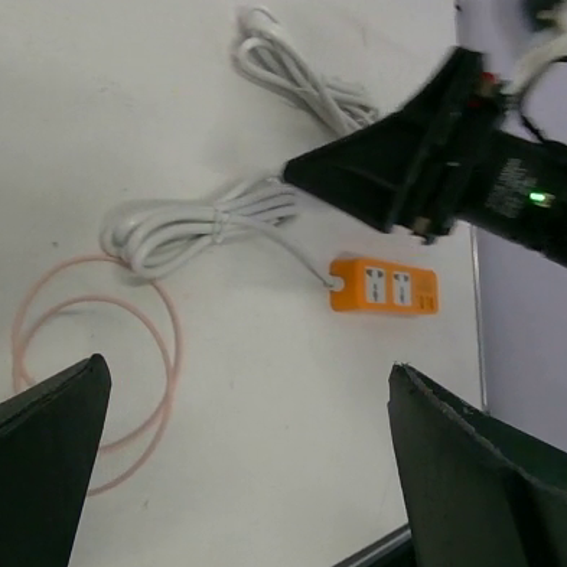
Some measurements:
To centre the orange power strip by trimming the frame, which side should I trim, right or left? left
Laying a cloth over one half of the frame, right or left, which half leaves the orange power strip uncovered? left
